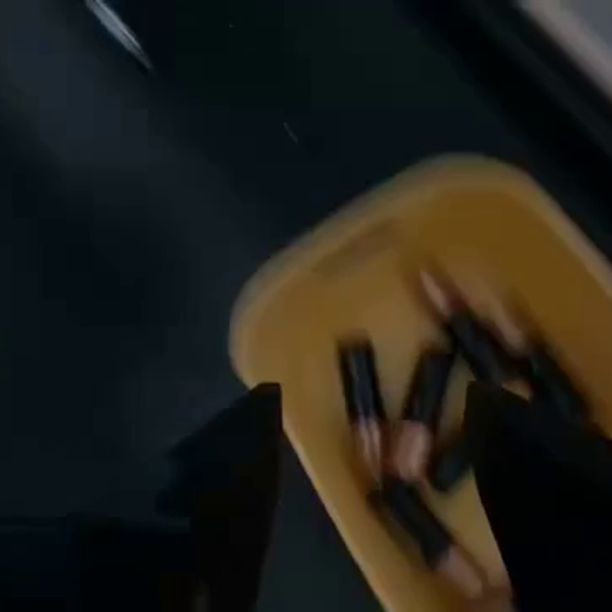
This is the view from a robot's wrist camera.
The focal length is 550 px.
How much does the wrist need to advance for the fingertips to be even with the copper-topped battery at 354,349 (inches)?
I'd say 3.8 in.
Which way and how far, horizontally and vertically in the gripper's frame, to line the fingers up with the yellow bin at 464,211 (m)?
Aligning the claw with the yellow bin at 464,211 in the gripper's own frame takes 0.038 m right and 0.022 m up.
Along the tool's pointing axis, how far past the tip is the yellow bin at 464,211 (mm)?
Estimated 85 mm.
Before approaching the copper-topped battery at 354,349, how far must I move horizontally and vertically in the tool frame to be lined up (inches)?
It's 0.1 in right and 1.3 in down in the gripper's frame.
